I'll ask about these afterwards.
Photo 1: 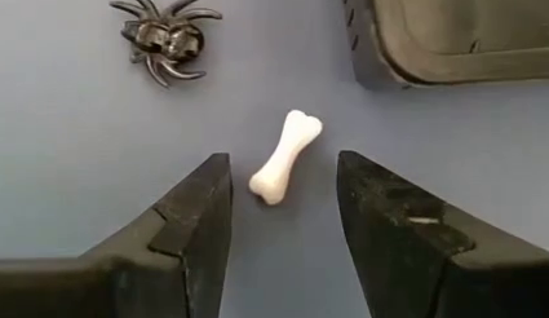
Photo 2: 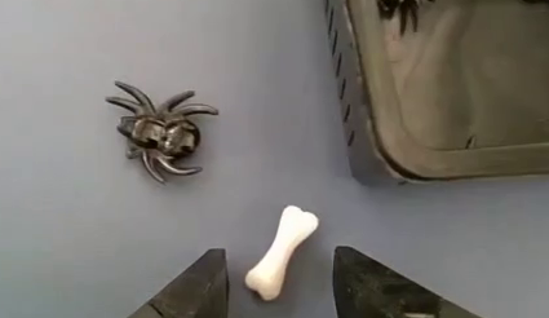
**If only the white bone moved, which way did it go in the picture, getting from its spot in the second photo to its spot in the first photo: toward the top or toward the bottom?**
Toward the top.

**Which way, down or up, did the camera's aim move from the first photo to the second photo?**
Up.

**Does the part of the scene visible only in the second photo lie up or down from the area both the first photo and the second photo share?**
Up.

